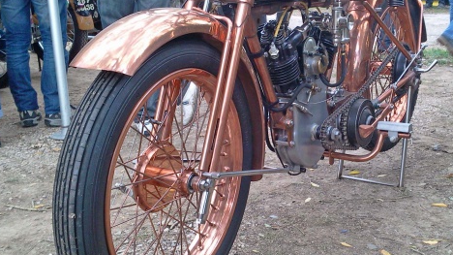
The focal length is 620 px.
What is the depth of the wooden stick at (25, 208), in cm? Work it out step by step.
Opposite edges: (5, 206), (51, 210)
Real size ~ 24.8 cm
Size in pixels = sqrt((51 - 5)**2 + (210 - 206)**2) = 46 px
Distance from the camera = focal length * real size / size in pixels = 620 * 24.8 / 46 = 334.3 cm
